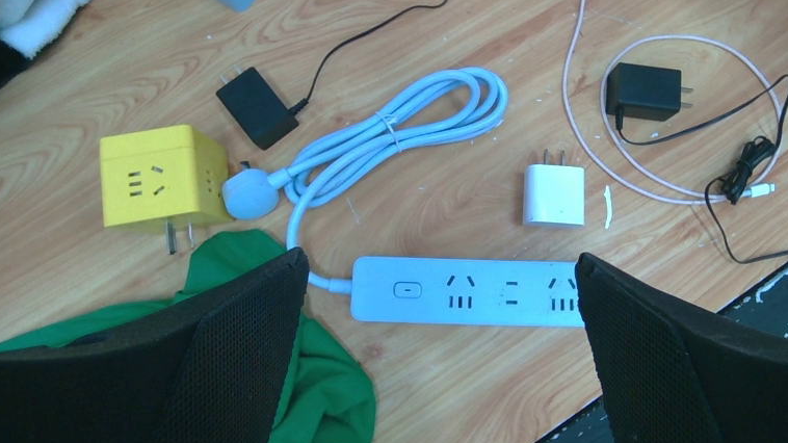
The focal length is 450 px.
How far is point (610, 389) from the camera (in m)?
0.117
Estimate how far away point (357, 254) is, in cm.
33.4
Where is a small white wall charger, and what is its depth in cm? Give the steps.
Location: (555, 193)
Edges: (523, 187), (585, 189)
Size in the image = sqrt((585 - 523)^2 + (189 - 187)^2) = 62 px
Actual size ≈ 4.4 cm
Distance from the camera = focal length * actual size / size in the image = 450 * 4.4 / 62 = 31.9 cm
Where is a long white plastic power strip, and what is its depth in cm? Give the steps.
Location: (480, 291)
Edges: (466, 324), (468, 259)
Size in the image = sqrt((468 - 466)^2 + (324 - 259)^2) = 65 px
Actual size ≈ 4.4 cm
Distance from the camera = focal length * actual size / size in the image = 450 * 4.4 / 65 = 30.5 cm
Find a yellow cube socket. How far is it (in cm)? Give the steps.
Location: (159, 177)
Edges: (160, 128), (169, 252)
Size in the image = sqrt((169 - 160)^2 + (252 - 128)^2) = 124 px
Actual size ≈ 8.1 cm
Distance from the camera = focal length * actual size / size in the image = 450 * 8.1 / 124 = 29.4 cm
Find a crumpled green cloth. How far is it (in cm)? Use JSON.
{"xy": [305, 395], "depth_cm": 28.3}
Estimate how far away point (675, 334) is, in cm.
8.4
